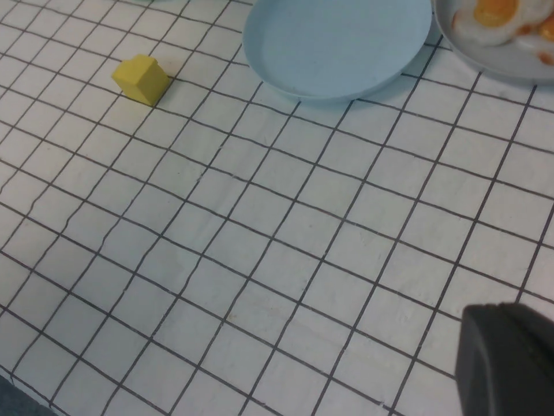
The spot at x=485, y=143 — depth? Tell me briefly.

Close to 44.5 centimetres.

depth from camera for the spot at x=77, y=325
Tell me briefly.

46.5 centimetres or so.

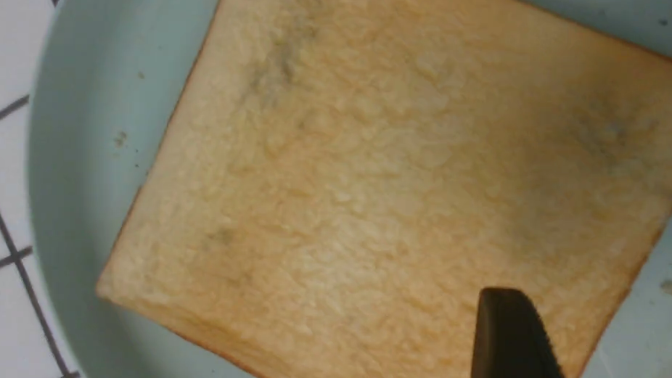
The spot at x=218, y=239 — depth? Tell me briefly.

Close to 16.1 centimetres.

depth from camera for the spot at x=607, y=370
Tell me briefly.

16.3 centimetres or so.

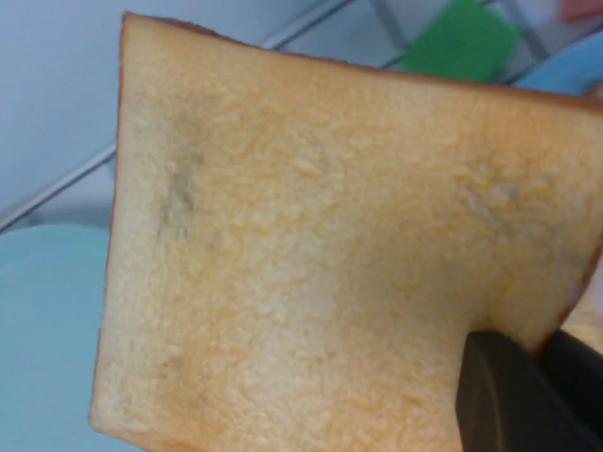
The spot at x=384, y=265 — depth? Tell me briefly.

Close to 10.1 centimetres.

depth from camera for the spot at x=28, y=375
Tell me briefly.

28.0 centimetres or so.

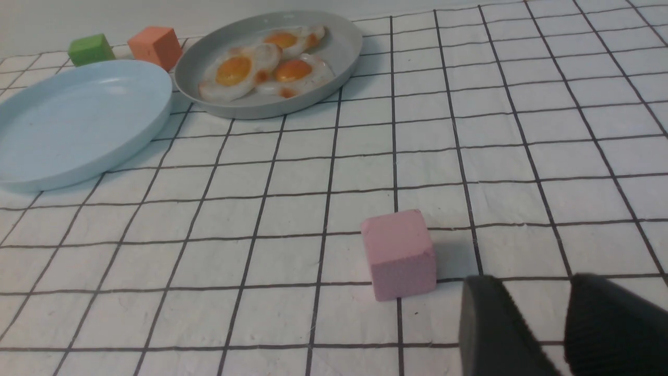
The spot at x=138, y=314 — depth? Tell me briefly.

Close to 29.1 centimetres.

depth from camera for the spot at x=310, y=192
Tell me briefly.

34.6 centimetres or so.

